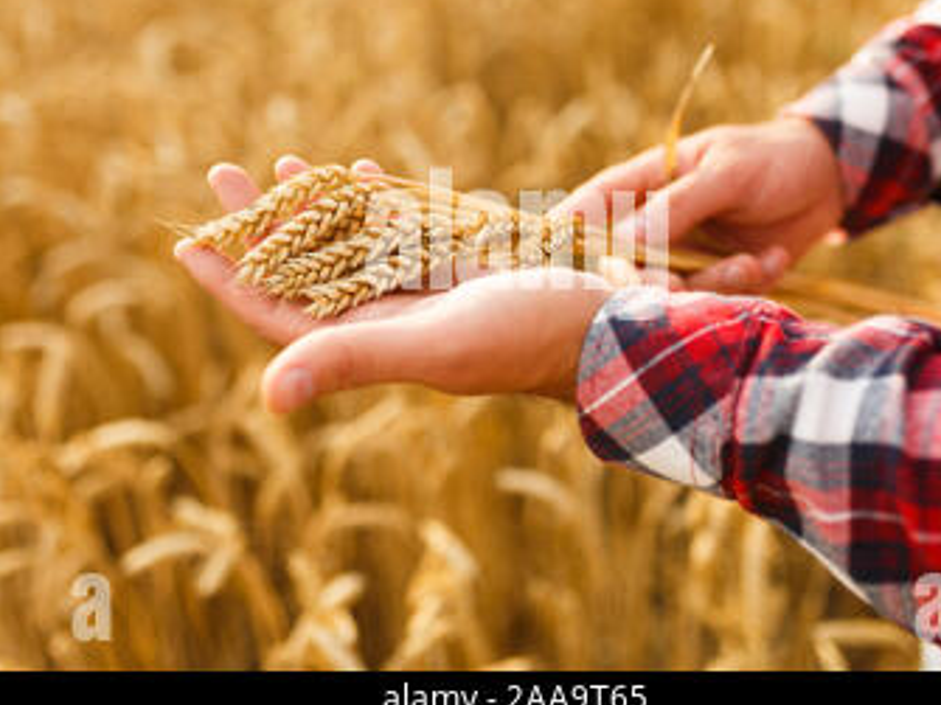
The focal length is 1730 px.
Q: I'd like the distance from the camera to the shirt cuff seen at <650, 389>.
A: 71.9cm
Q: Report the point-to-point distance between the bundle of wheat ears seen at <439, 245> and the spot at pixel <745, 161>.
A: 22.1cm
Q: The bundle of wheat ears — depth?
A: 81.6cm
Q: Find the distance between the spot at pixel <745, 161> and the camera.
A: 95.7cm
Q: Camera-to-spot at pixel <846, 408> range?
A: 67.6cm
